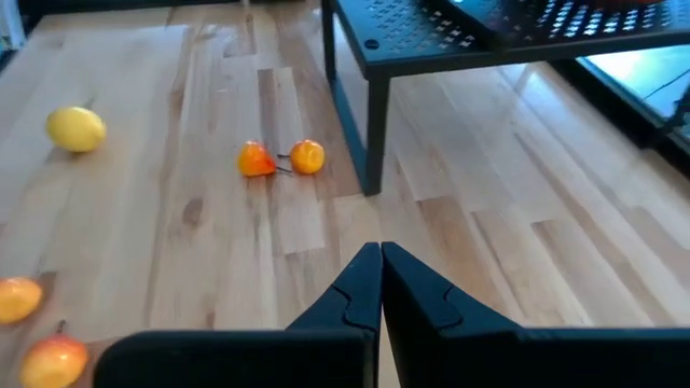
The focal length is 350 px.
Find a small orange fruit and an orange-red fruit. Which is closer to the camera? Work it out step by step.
Small orange fruit: at (254, 161), depth ≈ 32.0 cm
Orange-red fruit: at (19, 290), depth ≈ 23.5 cm
Comparison: 23.5 < 32.0
Closer: orange-red fruit
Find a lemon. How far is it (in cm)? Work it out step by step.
Position in the image: (76, 125)
Endpoints: (76, 107), (76, 151)
Size in pixels = 151 - 107 = 44 px
Real size ≈ 4.2 cm
Depth = focal length · real size / size in pixels = 350 · 4.2 / 44 = 33.4 cm
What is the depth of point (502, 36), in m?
0.22
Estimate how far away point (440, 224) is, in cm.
30.3
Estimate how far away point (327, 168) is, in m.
0.34
